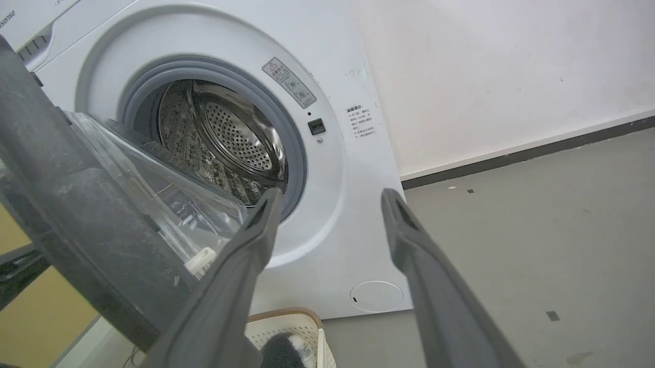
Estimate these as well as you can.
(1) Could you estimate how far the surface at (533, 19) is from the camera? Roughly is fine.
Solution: It's about 65 cm away.
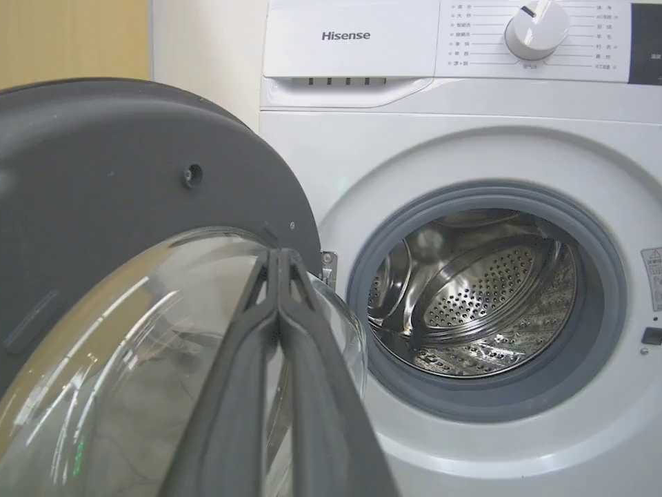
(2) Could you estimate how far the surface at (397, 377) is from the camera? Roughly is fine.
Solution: It's about 51 cm away.
